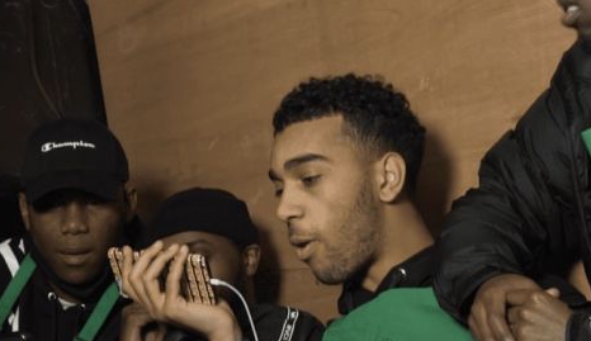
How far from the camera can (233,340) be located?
3.95ft

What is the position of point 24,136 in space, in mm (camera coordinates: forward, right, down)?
(1891, -554, -70)

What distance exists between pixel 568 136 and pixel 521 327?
1.09ft

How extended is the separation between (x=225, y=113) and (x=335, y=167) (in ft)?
1.94

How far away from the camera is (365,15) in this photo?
1624mm

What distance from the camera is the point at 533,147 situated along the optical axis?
1.23m

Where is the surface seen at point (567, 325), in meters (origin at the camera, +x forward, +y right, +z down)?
(0.90, 0.27, 0.15)

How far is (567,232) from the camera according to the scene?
1228mm

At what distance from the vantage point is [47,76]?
6.50ft

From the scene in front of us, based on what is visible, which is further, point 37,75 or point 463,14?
point 37,75

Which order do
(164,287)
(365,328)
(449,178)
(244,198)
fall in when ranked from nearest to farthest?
(365,328), (164,287), (449,178), (244,198)

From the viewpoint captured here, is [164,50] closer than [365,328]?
No

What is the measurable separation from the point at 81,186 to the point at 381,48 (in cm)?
56

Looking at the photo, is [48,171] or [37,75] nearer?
[48,171]

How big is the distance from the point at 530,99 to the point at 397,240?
0.34 m

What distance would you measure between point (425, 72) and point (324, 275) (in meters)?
0.46

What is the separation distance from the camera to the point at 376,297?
1140 millimetres

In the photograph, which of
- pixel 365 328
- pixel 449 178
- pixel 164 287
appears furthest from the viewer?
pixel 449 178

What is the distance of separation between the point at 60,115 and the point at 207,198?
0.56 meters

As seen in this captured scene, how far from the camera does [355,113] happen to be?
135cm

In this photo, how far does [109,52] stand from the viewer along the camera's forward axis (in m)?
2.06

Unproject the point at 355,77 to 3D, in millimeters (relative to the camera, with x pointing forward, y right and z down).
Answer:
(1471, 96, -147)

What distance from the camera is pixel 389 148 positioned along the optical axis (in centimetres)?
135
